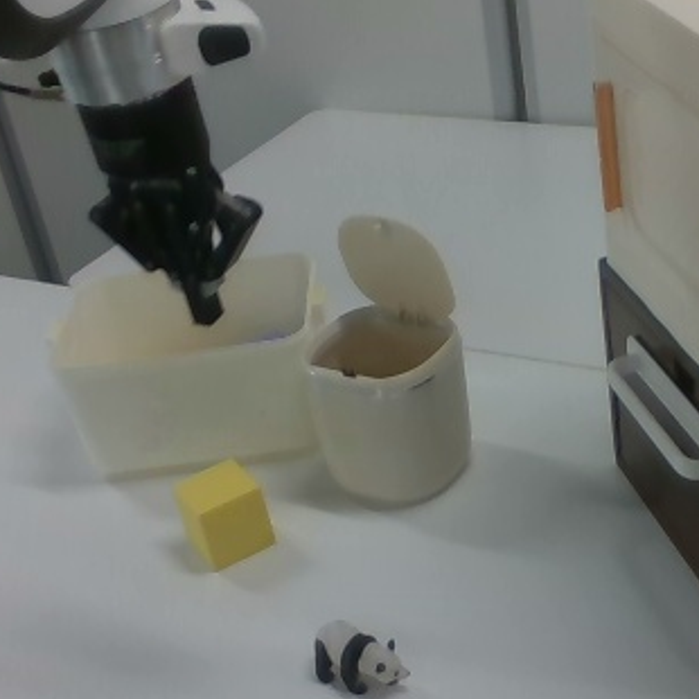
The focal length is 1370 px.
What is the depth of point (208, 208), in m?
0.897
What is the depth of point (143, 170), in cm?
86.4
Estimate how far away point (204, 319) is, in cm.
95.9
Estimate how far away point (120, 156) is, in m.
0.861
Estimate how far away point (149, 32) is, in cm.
81.7
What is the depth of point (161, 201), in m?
0.906
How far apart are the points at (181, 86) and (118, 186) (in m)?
0.086
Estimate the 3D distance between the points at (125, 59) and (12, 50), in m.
0.092
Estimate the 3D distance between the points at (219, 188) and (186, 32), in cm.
10.8
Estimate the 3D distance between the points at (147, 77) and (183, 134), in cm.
4.7
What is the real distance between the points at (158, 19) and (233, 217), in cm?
13.4
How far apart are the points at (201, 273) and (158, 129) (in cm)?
11.6
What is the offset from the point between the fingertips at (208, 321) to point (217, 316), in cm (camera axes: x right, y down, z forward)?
0.9, -0.2, -1.4
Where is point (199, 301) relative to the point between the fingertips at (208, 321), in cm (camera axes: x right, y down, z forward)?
-0.2, -1.2, -2.4
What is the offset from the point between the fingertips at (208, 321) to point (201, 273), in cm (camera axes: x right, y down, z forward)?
0.3, -2.9, -3.8
